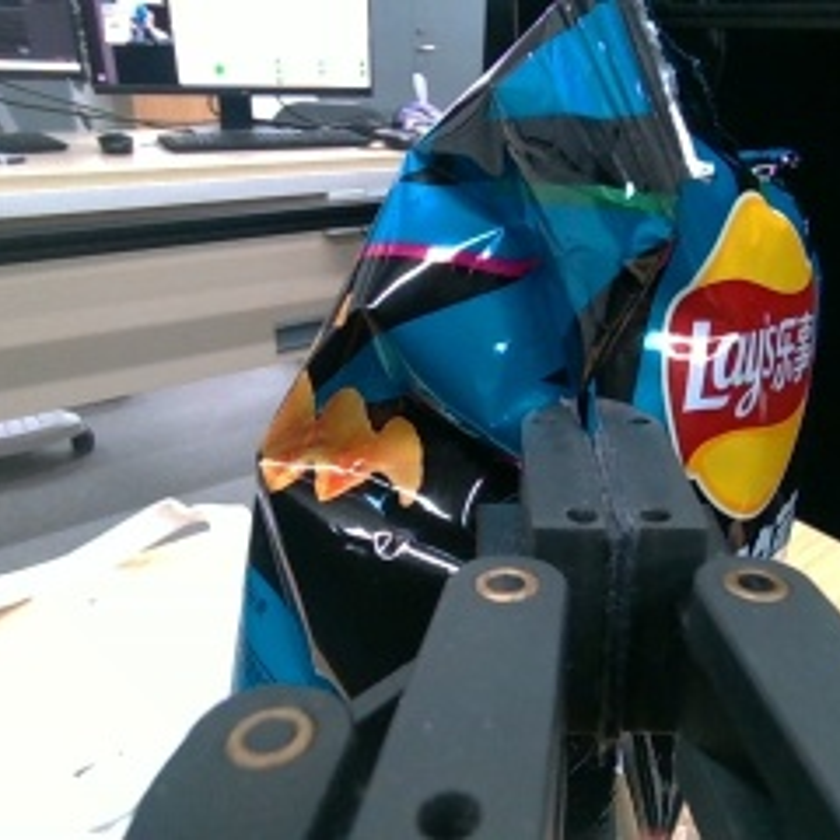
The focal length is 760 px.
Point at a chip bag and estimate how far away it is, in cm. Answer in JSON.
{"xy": [582, 271], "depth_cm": 12.0}
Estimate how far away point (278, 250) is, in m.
1.53
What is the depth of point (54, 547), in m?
1.54
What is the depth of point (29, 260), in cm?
126.4
